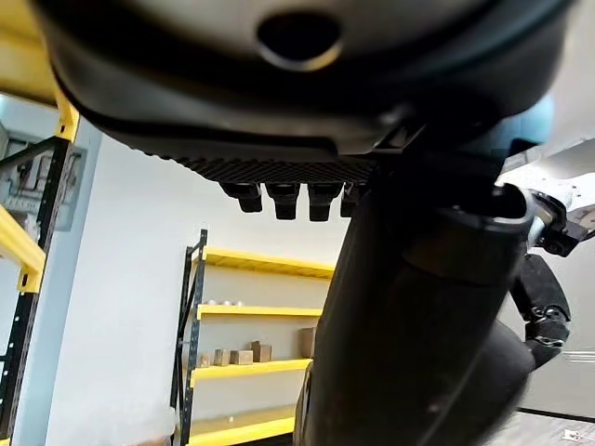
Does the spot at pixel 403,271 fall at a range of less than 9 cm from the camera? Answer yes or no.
Yes
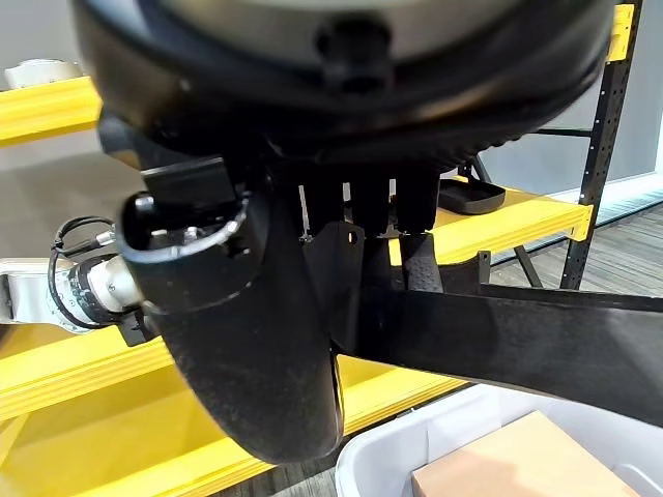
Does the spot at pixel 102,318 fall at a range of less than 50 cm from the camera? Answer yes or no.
Yes
